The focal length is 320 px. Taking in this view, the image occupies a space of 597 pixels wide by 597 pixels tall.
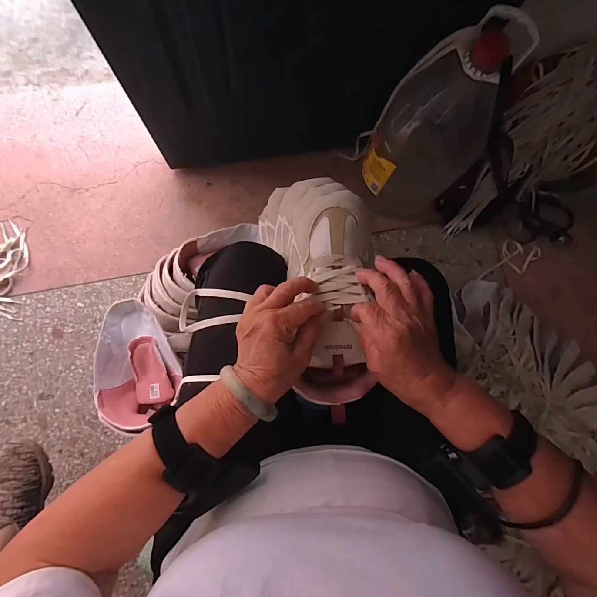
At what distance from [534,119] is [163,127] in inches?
32.44

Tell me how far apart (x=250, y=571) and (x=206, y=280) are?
11.33 inches

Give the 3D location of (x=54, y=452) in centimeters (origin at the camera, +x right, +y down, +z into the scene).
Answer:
(-56.3, 35.7, 71.6)

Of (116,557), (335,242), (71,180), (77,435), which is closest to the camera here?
(116,557)

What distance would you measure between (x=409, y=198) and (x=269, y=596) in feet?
2.608

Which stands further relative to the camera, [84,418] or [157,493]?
[84,418]

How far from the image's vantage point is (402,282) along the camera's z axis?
303 mm

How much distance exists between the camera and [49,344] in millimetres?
748

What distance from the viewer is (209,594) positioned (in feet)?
0.586

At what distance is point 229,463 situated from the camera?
27.7 centimetres

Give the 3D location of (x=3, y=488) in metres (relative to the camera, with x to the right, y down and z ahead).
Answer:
(-0.522, 0.337, 0.547)

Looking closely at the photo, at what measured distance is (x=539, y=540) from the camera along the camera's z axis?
25.3 centimetres

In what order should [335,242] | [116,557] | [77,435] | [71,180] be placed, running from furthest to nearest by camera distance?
[71,180] → [77,435] → [335,242] → [116,557]

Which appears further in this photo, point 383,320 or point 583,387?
point 583,387

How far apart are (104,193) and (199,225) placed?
24.4cm

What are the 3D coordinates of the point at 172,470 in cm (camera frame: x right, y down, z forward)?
(-9.9, 13.6, 24.4)

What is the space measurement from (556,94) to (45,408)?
135.0cm

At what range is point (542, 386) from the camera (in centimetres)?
68.3

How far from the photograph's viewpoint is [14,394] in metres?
0.725

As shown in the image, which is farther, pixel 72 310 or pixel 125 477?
pixel 72 310

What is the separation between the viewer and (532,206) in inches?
34.97

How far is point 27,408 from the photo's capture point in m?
0.728

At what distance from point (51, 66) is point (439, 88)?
38.29 inches
